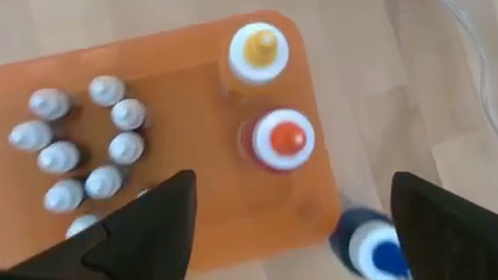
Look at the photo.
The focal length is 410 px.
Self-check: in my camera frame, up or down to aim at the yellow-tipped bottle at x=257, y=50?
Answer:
That's a move up.
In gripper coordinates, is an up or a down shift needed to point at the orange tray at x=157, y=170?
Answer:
Move down.
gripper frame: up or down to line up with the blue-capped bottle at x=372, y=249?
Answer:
Go down.
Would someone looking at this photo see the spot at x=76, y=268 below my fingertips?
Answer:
Yep.
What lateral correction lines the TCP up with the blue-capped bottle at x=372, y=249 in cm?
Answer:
Just about 4 centimeters right.
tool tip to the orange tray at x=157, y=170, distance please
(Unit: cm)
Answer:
Approximately 18 centimeters.
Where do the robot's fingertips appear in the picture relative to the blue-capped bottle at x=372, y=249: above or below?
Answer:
In the picture, the robot's fingertips are above the blue-capped bottle at x=372, y=249.
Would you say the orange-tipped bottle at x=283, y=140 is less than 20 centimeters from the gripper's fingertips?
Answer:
Yep
